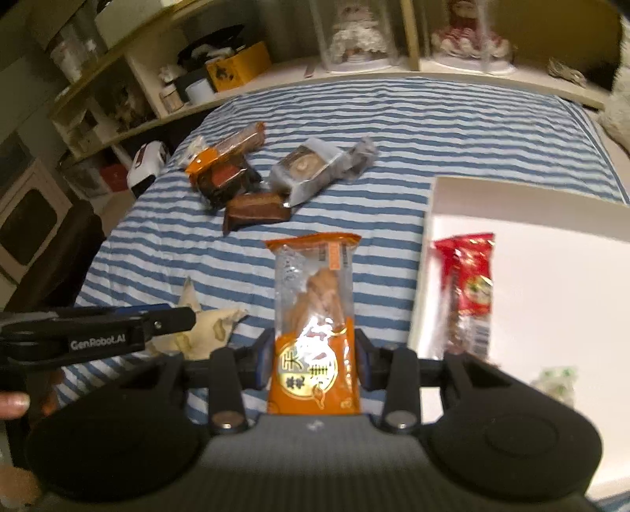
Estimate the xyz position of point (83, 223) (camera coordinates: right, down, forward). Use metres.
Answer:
(-0.551, -0.109, 0.536)

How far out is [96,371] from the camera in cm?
26.5

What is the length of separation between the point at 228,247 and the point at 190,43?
0.874 meters

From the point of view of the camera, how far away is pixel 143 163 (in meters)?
0.607

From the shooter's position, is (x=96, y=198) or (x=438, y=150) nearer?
(x=438, y=150)

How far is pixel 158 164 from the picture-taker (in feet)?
2.059

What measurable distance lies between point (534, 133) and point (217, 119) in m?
0.592

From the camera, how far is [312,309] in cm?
13.5

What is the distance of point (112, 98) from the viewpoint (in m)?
0.858

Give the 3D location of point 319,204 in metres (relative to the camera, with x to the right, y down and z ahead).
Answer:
(0.007, -0.074, 0.333)

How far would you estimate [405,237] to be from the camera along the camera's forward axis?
286 mm

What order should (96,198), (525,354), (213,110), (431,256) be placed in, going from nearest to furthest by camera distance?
(525,354) < (431,256) < (213,110) < (96,198)

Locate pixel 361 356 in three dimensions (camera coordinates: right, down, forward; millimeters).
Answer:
(19, 35, 114)

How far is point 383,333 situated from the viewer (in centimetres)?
24.1

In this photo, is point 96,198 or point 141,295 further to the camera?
point 96,198

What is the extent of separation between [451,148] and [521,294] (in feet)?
0.700

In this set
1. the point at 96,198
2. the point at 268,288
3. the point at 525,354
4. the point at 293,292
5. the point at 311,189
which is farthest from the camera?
the point at 96,198

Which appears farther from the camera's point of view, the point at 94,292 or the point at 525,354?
the point at 94,292

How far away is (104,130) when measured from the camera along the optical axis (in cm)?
85.0

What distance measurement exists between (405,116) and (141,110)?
881 mm

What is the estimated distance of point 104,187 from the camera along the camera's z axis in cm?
112.6

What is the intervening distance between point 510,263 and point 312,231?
0.687 feet

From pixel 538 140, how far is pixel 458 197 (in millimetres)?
209
